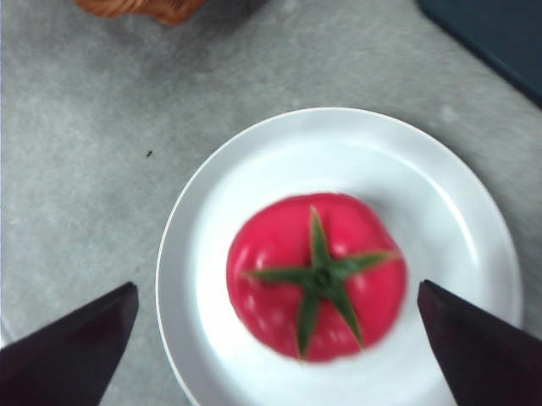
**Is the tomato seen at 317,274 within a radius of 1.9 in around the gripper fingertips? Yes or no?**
yes

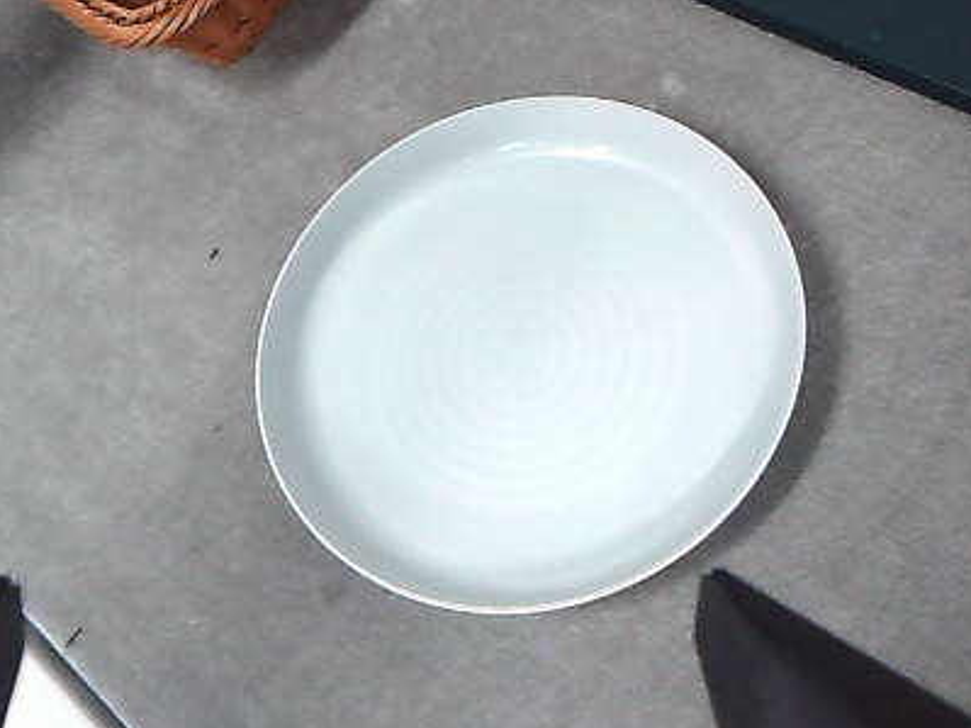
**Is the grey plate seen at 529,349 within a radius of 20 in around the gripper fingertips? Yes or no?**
yes

